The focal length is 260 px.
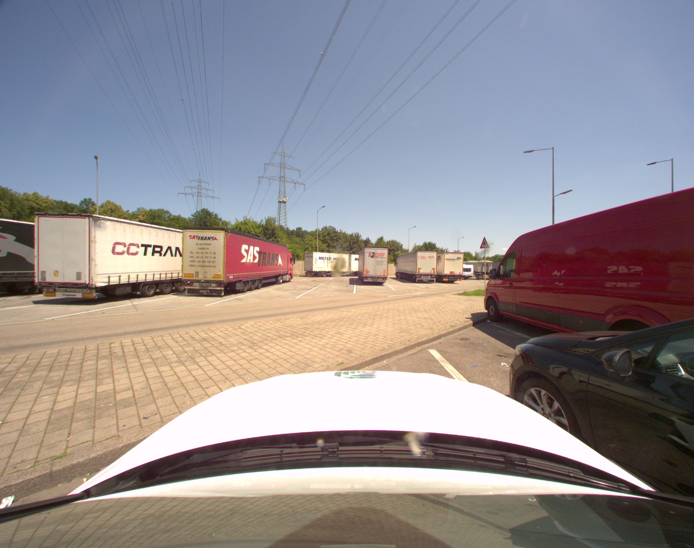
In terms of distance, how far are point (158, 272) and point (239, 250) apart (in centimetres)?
458

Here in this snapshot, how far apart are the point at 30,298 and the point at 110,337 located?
43.9 feet

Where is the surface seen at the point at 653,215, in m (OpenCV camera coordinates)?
(4.06, -0.75, 3.50)

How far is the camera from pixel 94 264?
11.6 metres

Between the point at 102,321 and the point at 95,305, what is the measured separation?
5233 millimetres

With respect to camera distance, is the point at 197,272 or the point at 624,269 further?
the point at 197,272

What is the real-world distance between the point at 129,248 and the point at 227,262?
457cm

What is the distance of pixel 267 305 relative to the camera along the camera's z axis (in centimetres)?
1200

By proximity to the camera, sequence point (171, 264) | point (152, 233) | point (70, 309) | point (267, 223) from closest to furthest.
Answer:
1. point (70, 309)
2. point (152, 233)
3. point (171, 264)
4. point (267, 223)

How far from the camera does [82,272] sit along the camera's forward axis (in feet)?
37.5

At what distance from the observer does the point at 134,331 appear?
22.0ft

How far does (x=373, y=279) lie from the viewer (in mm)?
27018

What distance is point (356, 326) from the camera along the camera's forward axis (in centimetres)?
664

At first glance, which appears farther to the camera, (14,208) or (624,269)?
(14,208)

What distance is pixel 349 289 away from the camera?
72.8 feet

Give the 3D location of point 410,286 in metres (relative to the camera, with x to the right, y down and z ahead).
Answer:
(6.18, 1.41, 27.19)

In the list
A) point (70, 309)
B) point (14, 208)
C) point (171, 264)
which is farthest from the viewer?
point (14, 208)

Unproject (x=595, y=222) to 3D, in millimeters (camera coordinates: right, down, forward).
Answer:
(4146, -838, 4424)

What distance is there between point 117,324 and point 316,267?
34.8 m

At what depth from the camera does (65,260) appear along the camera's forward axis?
1145cm

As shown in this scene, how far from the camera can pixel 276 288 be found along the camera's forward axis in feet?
71.7

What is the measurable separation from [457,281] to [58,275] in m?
37.8

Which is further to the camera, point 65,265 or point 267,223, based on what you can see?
point 267,223
